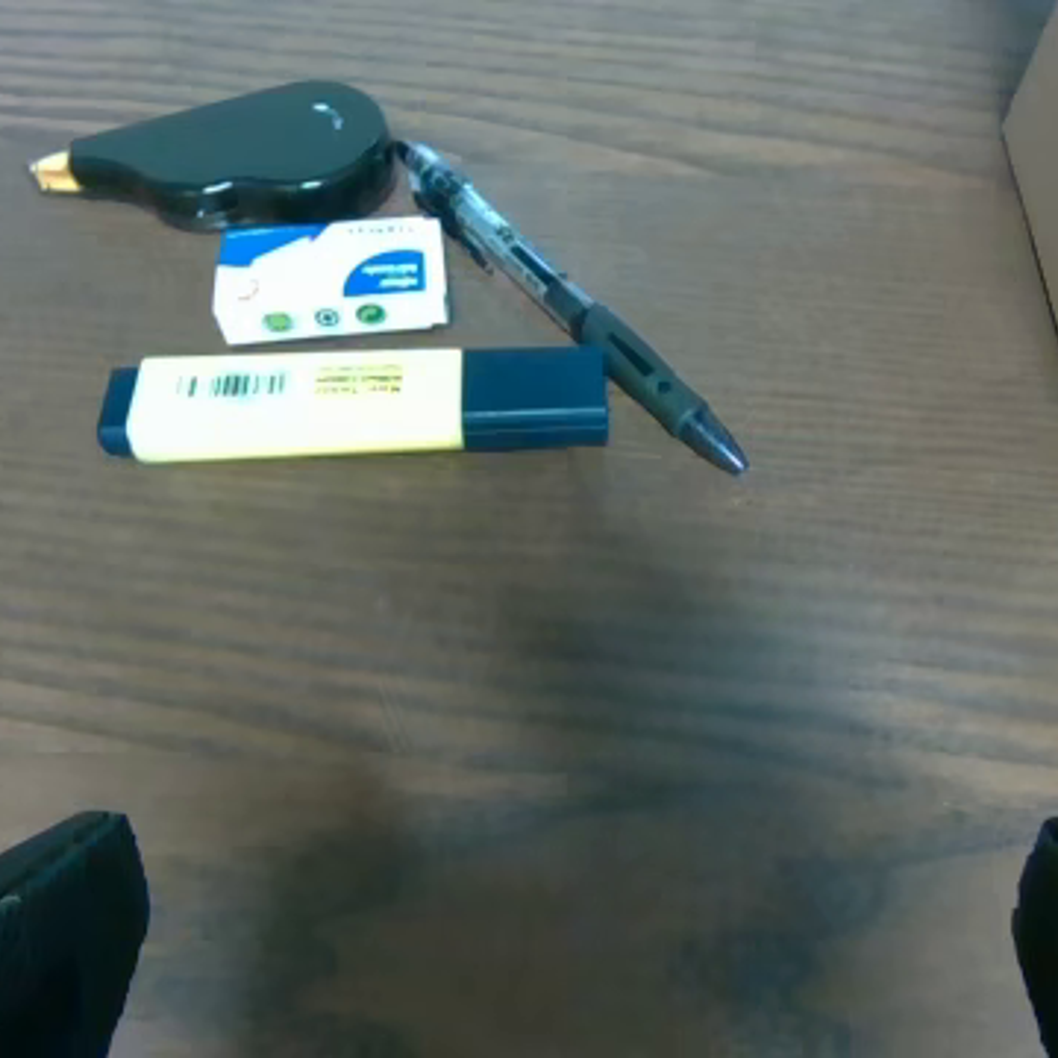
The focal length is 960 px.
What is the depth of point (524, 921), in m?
0.175
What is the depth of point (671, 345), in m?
0.246
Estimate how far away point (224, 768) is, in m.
0.187
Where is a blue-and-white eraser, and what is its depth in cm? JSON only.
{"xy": [315, 280], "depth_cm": 23.3}
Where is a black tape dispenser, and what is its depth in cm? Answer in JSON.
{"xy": [268, 157], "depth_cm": 25.3}
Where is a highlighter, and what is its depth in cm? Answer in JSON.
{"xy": [268, 407], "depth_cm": 21.5}
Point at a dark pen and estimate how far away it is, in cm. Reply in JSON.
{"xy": [454, 201], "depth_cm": 25.9}
